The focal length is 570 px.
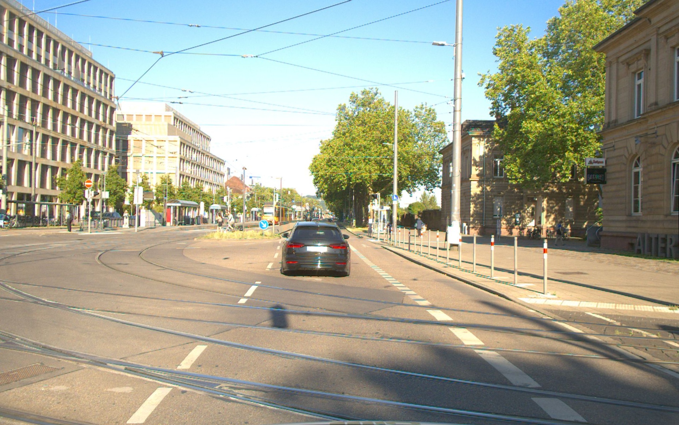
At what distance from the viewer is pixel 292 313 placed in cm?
906

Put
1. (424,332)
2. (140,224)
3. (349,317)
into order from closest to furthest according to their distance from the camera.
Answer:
(424,332) → (349,317) → (140,224)

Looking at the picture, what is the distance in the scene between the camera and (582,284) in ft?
44.4

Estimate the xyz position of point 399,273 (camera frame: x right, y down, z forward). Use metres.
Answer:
(1.58, 1.81, 16.77)

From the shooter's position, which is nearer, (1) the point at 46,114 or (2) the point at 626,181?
(2) the point at 626,181

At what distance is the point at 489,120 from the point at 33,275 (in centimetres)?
5597

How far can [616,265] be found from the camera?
18.7 metres

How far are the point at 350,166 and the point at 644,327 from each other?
206 ft

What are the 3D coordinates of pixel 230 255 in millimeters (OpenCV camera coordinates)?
(-4608, 1784, 22973)

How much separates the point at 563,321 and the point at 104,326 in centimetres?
674

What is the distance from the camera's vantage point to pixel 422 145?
242 ft

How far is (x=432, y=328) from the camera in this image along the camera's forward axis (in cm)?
782

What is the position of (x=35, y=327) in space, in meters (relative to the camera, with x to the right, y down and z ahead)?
(-4.15, 1.51, 7.65)

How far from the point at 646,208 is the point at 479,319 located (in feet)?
68.6

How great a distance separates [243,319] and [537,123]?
4320 cm

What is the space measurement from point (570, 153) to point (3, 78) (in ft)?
198

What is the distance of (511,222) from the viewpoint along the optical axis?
2258 inches

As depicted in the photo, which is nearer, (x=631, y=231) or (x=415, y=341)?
(x=415, y=341)

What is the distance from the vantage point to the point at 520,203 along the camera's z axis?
5733 cm

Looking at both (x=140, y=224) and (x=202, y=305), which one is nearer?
(x=202, y=305)

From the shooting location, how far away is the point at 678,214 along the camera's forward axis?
74.9ft

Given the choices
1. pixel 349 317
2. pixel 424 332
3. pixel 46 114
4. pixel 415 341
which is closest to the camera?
pixel 415 341

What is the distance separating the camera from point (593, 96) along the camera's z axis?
48.7 meters
